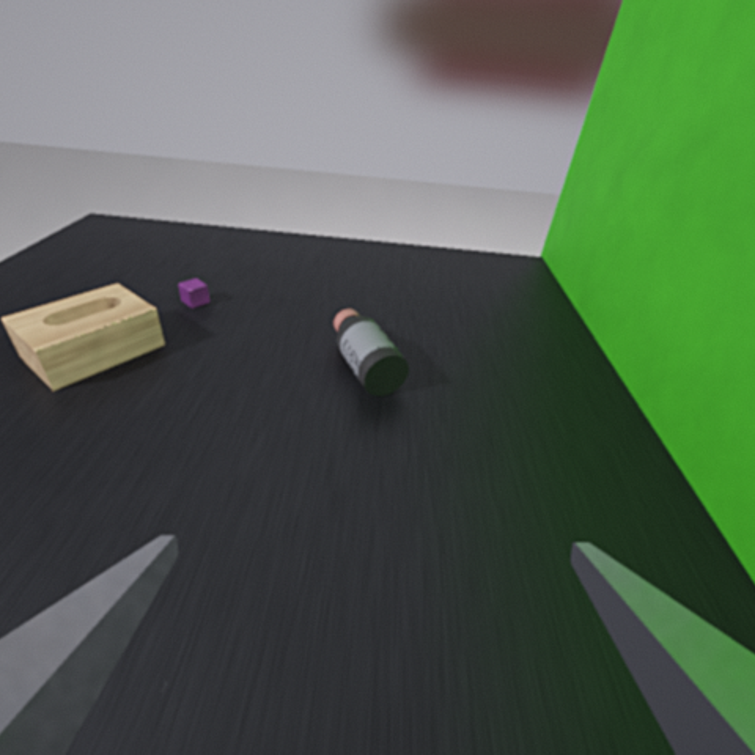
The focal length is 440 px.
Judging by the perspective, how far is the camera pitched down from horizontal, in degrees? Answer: 37
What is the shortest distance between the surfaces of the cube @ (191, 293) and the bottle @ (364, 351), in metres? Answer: 0.173
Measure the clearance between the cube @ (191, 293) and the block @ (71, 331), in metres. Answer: 0.064
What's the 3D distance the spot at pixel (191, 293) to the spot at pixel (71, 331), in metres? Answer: 0.148
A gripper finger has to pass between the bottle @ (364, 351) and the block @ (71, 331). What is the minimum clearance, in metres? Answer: 0.182
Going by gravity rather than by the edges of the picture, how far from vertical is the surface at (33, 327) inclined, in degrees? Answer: 90
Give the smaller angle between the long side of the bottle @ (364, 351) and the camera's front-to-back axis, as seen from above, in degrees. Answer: 28
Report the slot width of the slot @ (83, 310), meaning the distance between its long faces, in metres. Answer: 0.027
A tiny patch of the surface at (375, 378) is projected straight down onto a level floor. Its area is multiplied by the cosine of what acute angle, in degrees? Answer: 89
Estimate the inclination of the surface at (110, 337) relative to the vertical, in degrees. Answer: 0
